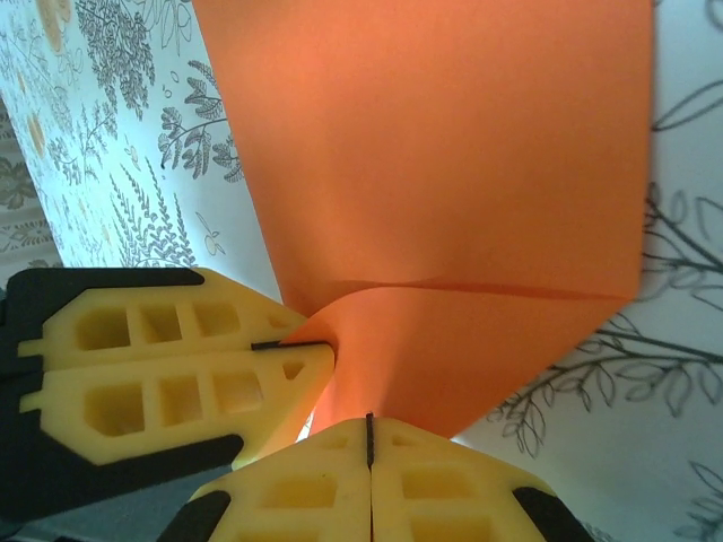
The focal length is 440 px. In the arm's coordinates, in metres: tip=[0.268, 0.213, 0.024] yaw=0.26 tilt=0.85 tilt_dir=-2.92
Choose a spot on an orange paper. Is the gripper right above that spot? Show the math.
Orange paper: pixel (445, 153)
Where the gripper would land: (401, 417)
Gap right in the picture ≈ 0.006 m
Gap up in the picture ≈ 0.058 m
Picture right, in the arm's axes = (cos(yaw), sin(yaw)) = (cos(0.26), sin(0.26)) = (0.966, 0.257)
Picture up, in the arm's axes = (-sin(yaw), cos(yaw)) = (-0.257, 0.966)
Move = gap right × picture right + gap up × picture up = 0.006 × (0.966, 0.257) + 0.058 × (-0.257, 0.966) = (-0.009, 0.058) m
Goal = tip + move = (0.268, 0.213) + (-0.009, 0.058) = (0.259, 0.271) m
Distance to move = √((-0.009)² + 0.058²) = 0.059 m
Lined up (within 0.02 m)? 0.059 ≥ 0.02, so no
